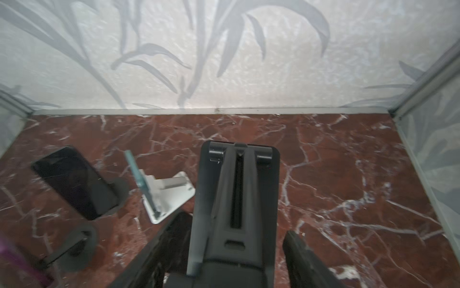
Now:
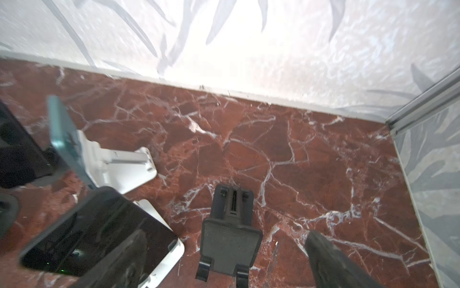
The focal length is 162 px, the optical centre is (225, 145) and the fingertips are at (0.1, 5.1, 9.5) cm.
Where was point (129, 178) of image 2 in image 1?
[176, 198]
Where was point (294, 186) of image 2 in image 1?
[311, 184]
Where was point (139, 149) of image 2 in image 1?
[178, 173]
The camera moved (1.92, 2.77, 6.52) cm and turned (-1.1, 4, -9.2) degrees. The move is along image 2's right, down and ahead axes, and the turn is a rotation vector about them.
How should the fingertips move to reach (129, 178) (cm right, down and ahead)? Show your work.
Same point in image 1: (176, 198)
Lens distortion: small
Without the rotation = (176, 198) rotated by (1.1, -4, 9.2) degrees = (156, 186)
Disparity in x = 156 - 129 = 27 px
Pixels from centre = 156 - 225 = -69 px
Depth = (focal length · move right - pixels from centre · move ahead) / disparity = (162 · 1.92 - (-69) · 6.52) / 27 = (311.04 - (-449.88)) / 27 = 760.92 / 27 = 28.2 cm
Right of the camera ≈ -16.5 cm
Down from the camera ≈ 5.4 cm
From the fingertips = (right, down, depth) - fingertips = (-16.5, 5.4, 28.2) - (0.1, 5.1, 9.5) = (-16.6, 0.3, 18.7) cm
Would the fingertips close on that exact spot? no
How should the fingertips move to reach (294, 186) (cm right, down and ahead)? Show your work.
Same point in image 1: (311, 184)
Lens distortion: small
Without the rotation = (311, 184) rotated by (1.1, -4, 9.2) degrees = (290, 191)
Disparity in y = 191 - 186 = 5 px, too small to triangulate
Estimated depth ≈ 30.7 cm
Right of the camera ≈ 13.3 cm
Down from the camera ≈ 7.3 cm
From the fingertips = (right, down, depth) - fingertips = (13.3, 7.3, 30.7) - (0.1, 5.1, 9.5) = (13.2, 2.2, 21.2) cm
Would the fingertips close on that exact spot? no
